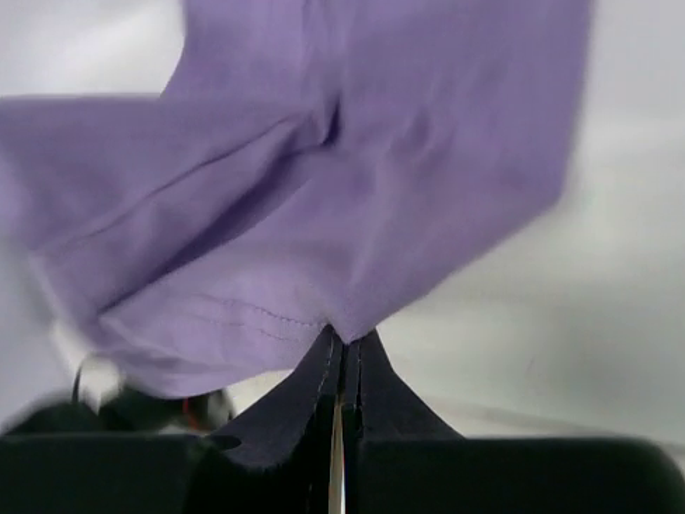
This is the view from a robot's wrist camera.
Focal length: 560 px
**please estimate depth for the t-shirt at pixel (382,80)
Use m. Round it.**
0.25 m

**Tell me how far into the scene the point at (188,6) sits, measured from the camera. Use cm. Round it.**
31 cm

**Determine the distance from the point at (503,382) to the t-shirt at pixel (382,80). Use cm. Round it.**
16 cm

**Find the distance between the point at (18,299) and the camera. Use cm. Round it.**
73 cm

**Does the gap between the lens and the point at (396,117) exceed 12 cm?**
yes

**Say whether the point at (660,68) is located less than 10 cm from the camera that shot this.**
no

